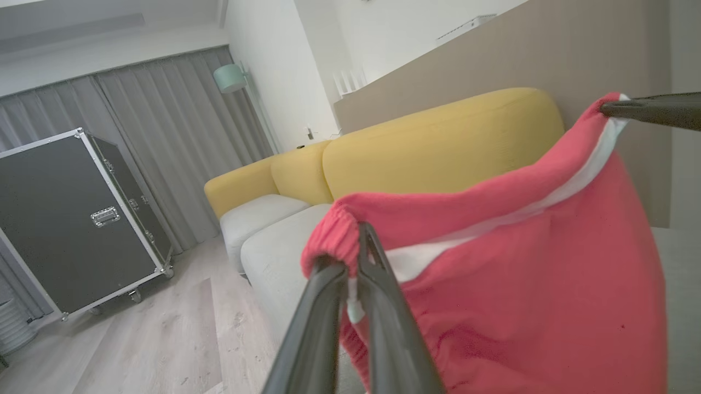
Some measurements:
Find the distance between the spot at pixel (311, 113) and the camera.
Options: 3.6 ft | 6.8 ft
6.8 ft
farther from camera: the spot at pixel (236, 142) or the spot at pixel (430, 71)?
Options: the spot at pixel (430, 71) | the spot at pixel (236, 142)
the spot at pixel (236, 142)
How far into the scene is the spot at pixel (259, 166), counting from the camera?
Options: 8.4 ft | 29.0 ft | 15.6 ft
8.4 ft
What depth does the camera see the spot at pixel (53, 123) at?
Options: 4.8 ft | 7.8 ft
7.8 ft
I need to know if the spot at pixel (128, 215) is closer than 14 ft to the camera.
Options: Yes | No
Yes
